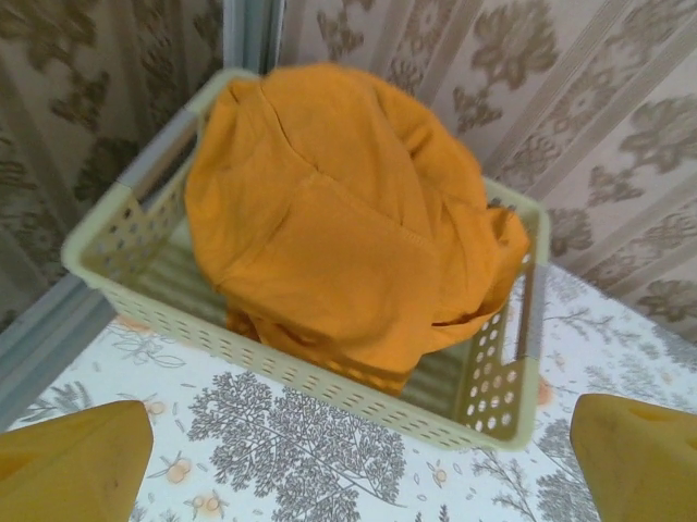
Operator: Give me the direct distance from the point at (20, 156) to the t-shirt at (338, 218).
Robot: 20.1 centimeters
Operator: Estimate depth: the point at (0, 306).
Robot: 31.1 centimeters
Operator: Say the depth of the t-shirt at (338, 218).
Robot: 27.9 centimeters
